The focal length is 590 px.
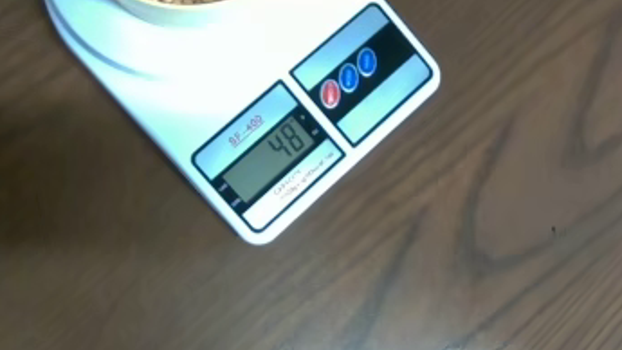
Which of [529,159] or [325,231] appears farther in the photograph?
[529,159]

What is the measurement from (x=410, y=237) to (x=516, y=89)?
0.117 metres

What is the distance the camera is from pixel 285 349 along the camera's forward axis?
0.315 meters

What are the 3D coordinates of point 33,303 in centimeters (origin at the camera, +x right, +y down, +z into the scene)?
(-14.9, 6.9, 29.9)

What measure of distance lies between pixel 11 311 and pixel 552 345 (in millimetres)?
304

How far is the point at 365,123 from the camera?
33.8 cm

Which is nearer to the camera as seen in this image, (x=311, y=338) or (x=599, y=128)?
(x=311, y=338)

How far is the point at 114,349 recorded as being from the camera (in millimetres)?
300

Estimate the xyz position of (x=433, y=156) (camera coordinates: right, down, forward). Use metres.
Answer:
(0.072, -0.010, 0.356)

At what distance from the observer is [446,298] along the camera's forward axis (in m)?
0.336

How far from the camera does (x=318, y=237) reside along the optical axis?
333 millimetres

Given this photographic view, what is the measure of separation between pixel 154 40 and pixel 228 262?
0.124m

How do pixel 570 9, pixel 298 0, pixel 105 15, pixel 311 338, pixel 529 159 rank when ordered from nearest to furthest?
pixel 105 15
pixel 311 338
pixel 298 0
pixel 529 159
pixel 570 9

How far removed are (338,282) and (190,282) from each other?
0.083 m

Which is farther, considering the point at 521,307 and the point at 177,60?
the point at 521,307

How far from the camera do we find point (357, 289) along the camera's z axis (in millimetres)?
329

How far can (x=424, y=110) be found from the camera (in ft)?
1.189

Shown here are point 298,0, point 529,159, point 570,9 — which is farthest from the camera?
point 570,9

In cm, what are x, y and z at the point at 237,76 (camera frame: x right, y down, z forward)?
(-4.1, -5.3, 32.3)

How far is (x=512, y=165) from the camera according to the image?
0.364m

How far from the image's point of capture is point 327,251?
0.332m

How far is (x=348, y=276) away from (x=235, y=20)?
6.02 inches

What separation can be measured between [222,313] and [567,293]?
7.95 inches
